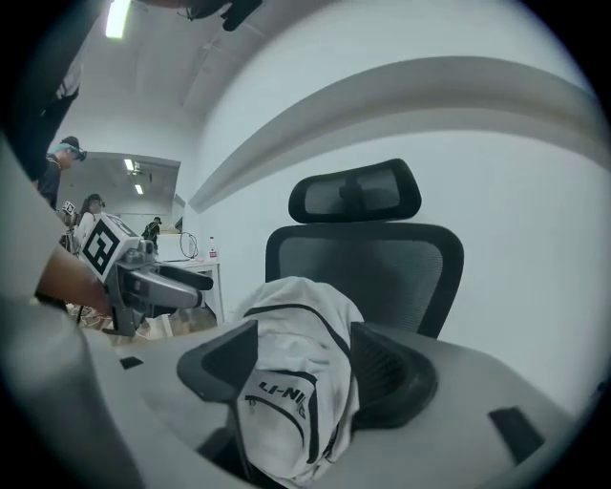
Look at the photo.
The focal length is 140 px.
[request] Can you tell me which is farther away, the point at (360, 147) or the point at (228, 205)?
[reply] point at (228, 205)
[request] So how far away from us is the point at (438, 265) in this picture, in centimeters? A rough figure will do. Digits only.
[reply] 23
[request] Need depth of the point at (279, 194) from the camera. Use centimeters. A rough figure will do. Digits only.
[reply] 69
